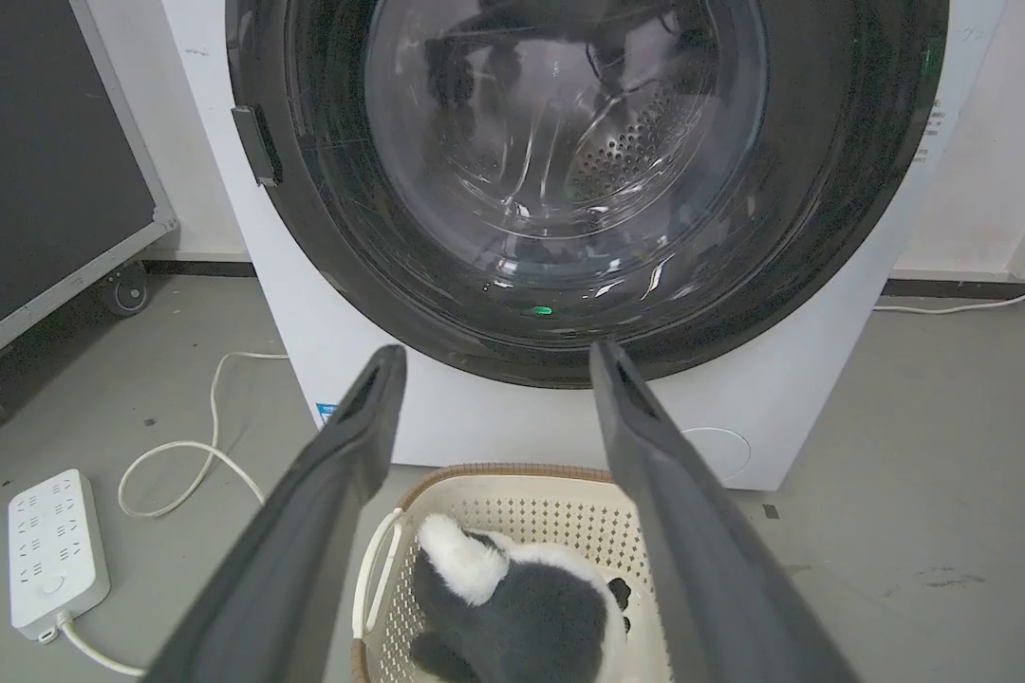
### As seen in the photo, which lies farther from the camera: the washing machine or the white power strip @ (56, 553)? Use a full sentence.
Of the washing machine and the white power strip @ (56, 553), the more remote from the camera is the white power strip.

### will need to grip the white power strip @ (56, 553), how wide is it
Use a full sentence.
A grasp on the white power strip @ (56, 553) requires a jaw opening of about 11.5 cm.

